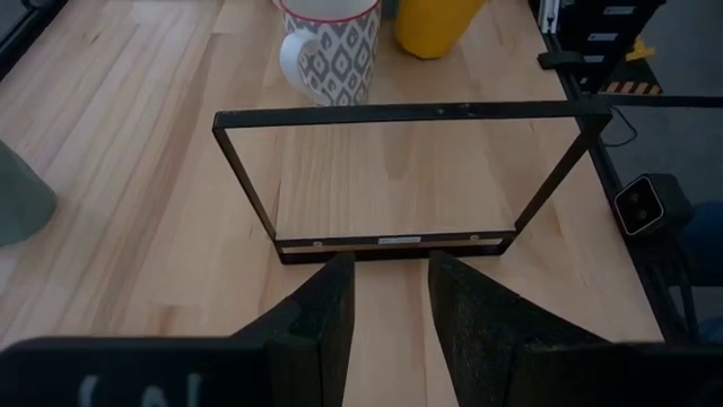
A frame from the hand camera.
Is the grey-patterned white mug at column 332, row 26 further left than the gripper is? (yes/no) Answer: yes
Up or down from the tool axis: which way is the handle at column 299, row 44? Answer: Up.
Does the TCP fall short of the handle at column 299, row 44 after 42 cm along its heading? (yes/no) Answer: no
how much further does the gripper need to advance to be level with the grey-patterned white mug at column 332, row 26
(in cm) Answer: Approximately 21.4 cm.
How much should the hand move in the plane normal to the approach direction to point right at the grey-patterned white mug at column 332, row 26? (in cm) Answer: Left: 3.5 cm, up: 9.0 cm.
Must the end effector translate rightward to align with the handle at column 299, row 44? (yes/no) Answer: no
